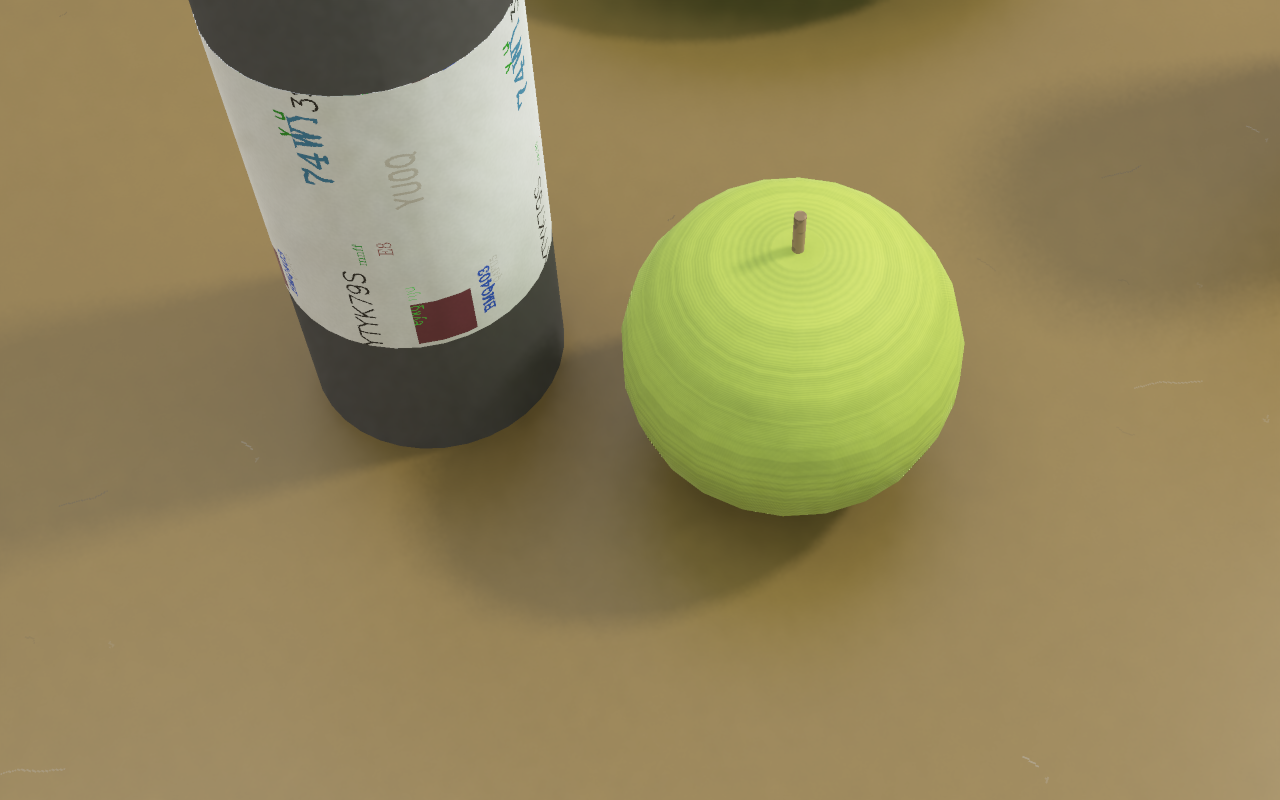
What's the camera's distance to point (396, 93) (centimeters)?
28.8 cm
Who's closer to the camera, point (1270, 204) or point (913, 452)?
point (913, 452)
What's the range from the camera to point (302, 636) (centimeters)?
35.7 cm
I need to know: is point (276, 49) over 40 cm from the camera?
no
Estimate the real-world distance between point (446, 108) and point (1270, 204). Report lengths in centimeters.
22.5 cm
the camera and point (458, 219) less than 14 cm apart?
no
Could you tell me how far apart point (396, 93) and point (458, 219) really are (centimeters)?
3.8 cm
